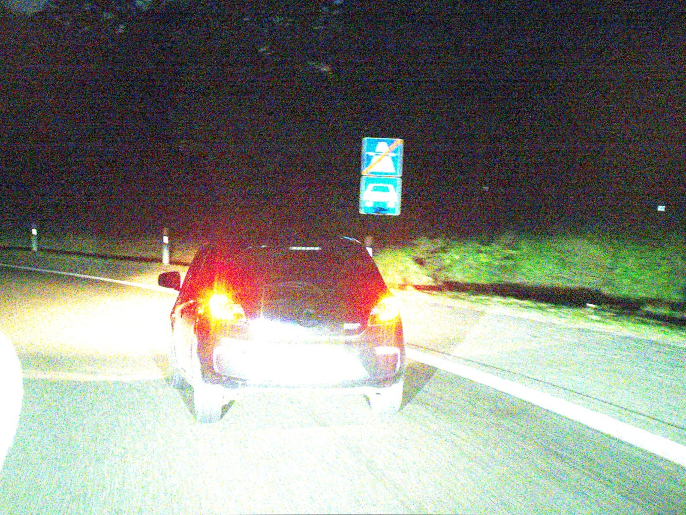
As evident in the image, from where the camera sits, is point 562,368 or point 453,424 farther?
point 562,368

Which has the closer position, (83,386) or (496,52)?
(83,386)

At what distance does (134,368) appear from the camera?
52.5 feet

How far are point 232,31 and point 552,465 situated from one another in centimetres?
3435

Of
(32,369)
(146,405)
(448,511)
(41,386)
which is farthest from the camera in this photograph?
(32,369)

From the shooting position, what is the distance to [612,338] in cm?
1839

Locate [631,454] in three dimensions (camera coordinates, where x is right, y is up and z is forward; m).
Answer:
(1.90, -1.29, 9.68)

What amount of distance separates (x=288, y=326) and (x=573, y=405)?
3103 millimetres

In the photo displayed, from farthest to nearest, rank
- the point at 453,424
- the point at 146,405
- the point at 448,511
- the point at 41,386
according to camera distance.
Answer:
the point at 41,386
the point at 146,405
the point at 453,424
the point at 448,511

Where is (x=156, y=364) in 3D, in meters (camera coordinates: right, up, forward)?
(-2.07, -1.18, 16.30)

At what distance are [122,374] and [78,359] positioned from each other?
69.4 inches

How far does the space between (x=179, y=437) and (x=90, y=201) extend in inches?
2567

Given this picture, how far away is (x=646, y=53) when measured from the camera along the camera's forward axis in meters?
30.7

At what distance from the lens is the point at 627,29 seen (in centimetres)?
3136

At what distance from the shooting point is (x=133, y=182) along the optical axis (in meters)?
79.5

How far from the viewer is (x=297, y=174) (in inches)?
1719

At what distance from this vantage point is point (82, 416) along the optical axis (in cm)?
1224

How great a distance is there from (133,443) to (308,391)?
1451mm

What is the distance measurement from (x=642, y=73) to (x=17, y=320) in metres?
16.1

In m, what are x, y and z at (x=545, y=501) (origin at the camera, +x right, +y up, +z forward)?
(1.12, -1.34, 8.15)

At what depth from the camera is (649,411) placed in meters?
11.8

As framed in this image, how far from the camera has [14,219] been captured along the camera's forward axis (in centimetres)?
7123
